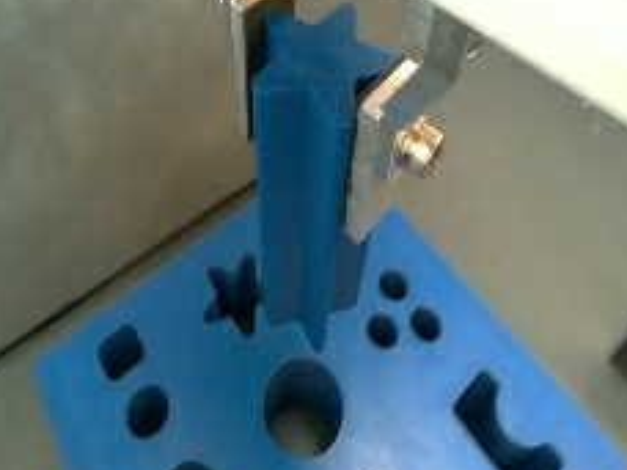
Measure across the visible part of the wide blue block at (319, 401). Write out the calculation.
Actual span ≈ 28.4 cm
Opposite edges: (45, 401), (570, 401)
Apparent span = 570 - 45 = 525 px
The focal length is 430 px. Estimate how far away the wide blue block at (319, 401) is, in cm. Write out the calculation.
Distance from the camera = focal length · actual span / apparent span = 430 · 28.4 / 525 = 23.3 cm
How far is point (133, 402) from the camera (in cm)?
23.2
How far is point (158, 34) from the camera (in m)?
0.33
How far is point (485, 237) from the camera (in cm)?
35.2
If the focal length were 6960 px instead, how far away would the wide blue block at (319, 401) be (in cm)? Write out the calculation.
Distance from the camera = focal length · actual span / apparent span = 6960 · 28.4 / 525 = 376.5 cm
